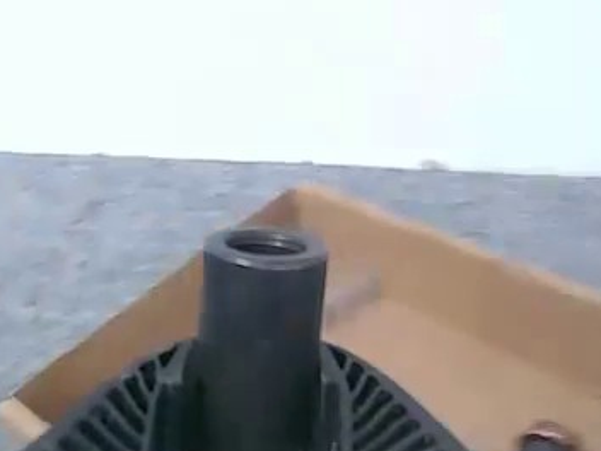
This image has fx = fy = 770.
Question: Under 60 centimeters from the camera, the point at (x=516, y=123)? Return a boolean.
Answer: true

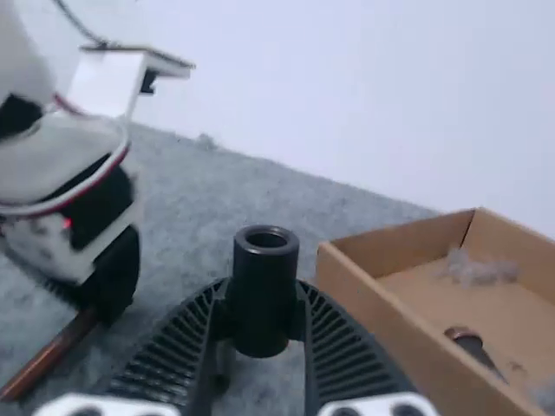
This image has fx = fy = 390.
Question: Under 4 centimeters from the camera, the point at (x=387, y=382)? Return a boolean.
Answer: false

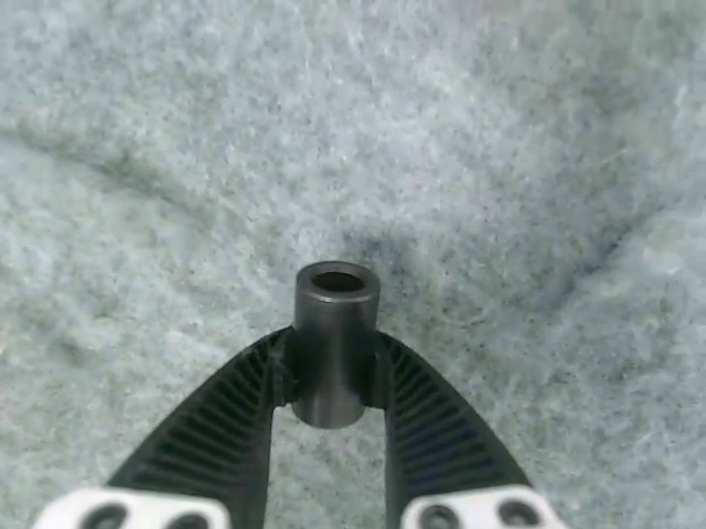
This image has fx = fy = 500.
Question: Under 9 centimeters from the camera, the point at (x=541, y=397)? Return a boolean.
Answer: false

